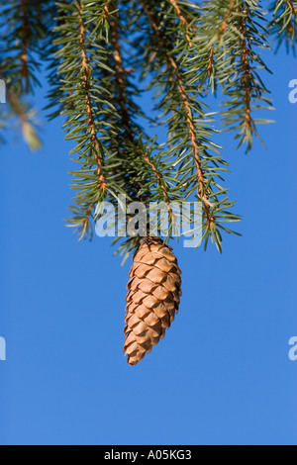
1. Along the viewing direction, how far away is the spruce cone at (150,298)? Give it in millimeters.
Roughly 582 millimeters
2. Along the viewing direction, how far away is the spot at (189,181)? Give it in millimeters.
Roughly 592 millimeters
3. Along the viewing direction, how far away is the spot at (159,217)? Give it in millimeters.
Roughly 580 millimeters
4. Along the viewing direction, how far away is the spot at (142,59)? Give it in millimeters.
Roughly 722 millimeters
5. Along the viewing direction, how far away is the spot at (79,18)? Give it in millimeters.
Roughly 609 millimeters
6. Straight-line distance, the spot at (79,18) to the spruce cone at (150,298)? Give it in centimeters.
Roughly 21.3 centimeters
